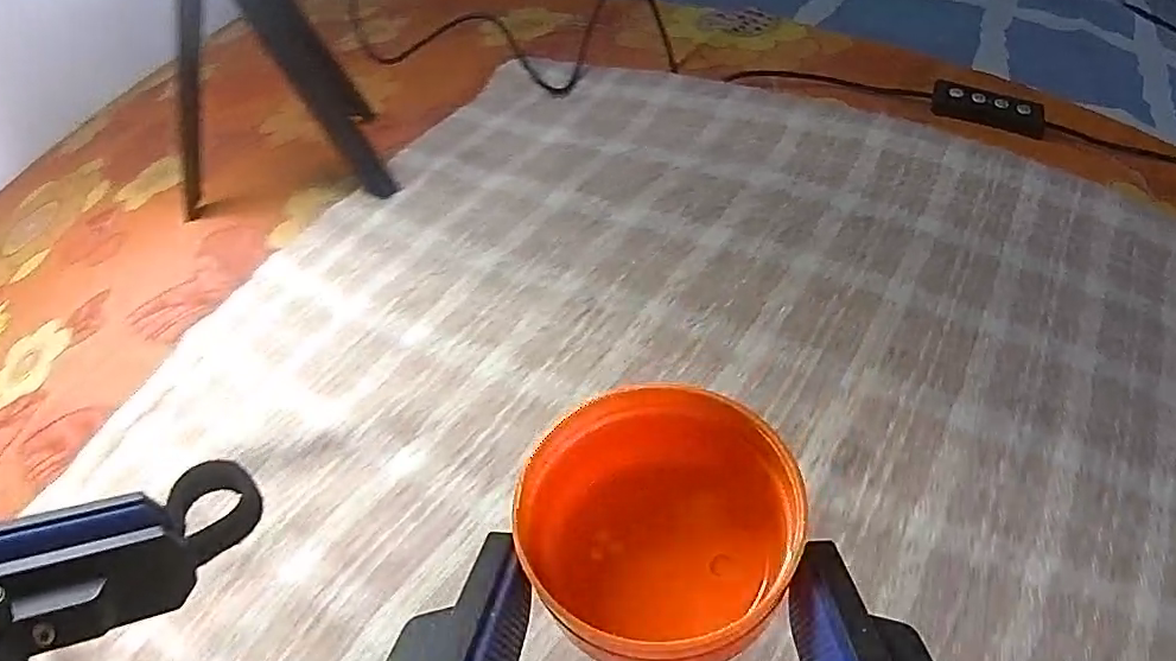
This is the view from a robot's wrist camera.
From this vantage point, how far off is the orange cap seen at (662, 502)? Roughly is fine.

The range from the camera to the orange cap seen at (662, 502) is 12 cm.

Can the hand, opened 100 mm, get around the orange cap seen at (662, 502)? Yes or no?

yes

